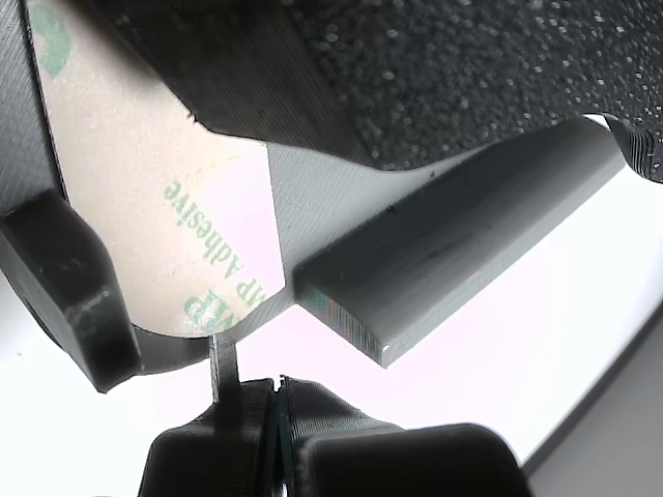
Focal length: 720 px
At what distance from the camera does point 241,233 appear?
Roughly 0.103 meters
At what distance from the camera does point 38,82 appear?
Roughly 0.068 meters
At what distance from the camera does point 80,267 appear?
Roughly 0.065 meters
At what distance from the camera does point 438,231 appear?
Roughly 0.128 meters
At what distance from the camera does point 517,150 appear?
Roughly 0.148 meters
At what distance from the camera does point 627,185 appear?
Roughly 0.416 meters
